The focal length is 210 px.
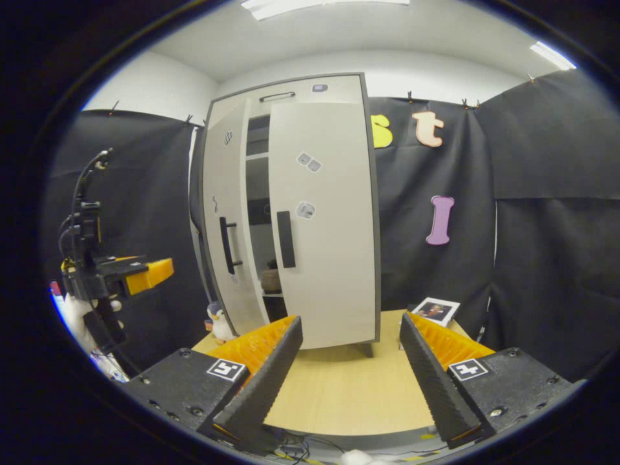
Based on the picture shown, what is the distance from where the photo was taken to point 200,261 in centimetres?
125.9

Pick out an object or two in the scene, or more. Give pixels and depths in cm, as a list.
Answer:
- table [347,394]: 41.9 cm
- brown shoe [270,278]: 57.1 cm
- toy penguin [219,321]: 66.2 cm

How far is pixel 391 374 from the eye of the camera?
468 mm

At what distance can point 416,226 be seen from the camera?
99.2cm

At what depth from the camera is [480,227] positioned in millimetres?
887

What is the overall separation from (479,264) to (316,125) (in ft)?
3.934

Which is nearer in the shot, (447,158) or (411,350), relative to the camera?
(411,350)

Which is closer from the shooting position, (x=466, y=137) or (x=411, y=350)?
(x=411, y=350)

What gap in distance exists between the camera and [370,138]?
475 mm

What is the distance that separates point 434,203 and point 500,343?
1.135m

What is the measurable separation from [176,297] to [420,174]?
169.6 cm

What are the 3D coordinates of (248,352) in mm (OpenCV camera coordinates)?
(-38, 73, 93)

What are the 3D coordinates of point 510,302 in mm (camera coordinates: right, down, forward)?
(1100, 456, 674)

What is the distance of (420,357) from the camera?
0.263ft

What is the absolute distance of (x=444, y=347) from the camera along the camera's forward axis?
0.077 m

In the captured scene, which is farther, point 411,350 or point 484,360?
point 411,350

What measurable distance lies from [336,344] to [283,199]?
488mm

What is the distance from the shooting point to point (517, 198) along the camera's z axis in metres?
0.639
